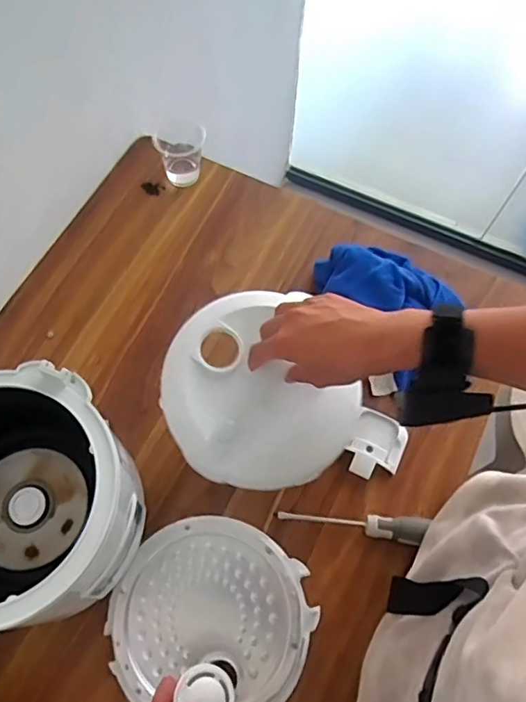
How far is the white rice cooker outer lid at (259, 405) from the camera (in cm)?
55.3
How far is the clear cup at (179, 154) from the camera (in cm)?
79.2
